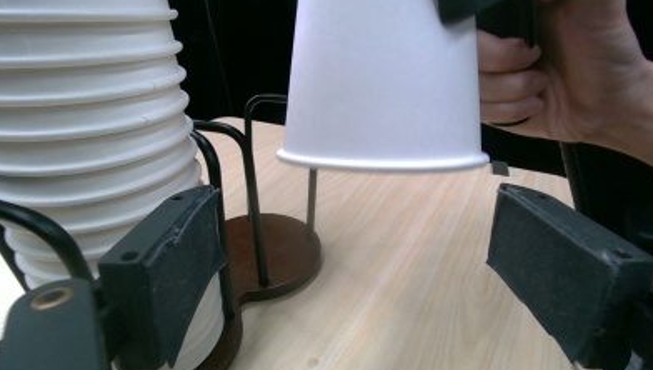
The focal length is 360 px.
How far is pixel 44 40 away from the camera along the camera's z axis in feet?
0.378

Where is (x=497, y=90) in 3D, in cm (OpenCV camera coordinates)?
(9.2, -5.1, 19.6)

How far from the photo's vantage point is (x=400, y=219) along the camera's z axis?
1.211 ft

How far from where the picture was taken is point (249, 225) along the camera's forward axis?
33.2cm

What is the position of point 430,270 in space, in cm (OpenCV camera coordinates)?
(8.5, 7.0, 29.7)

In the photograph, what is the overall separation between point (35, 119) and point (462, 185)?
418 mm

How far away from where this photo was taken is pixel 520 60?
0.608 feet

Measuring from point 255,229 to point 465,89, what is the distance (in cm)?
16.3

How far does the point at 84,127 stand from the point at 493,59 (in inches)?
7.36

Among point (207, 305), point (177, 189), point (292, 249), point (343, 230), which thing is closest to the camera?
point (177, 189)

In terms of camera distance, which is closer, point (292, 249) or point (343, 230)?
point (292, 249)

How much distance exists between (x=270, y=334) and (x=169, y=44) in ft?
0.598

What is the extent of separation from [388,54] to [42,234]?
0.433 feet

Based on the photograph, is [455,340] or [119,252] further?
[455,340]

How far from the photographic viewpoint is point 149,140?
146mm

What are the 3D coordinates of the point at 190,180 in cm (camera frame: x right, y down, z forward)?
(-6.6, -0.2, 17.4)

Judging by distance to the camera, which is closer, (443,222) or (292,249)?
(292,249)

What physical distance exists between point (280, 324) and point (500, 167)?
14.92 inches

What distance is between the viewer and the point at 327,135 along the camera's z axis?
123 mm

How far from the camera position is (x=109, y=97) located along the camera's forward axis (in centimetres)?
12.8

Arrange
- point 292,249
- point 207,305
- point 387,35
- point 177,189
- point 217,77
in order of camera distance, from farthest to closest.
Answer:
1. point 217,77
2. point 292,249
3. point 207,305
4. point 177,189
5. point 387,35

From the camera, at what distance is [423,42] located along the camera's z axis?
0.379 feet

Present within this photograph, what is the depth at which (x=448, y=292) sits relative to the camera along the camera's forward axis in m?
0.275
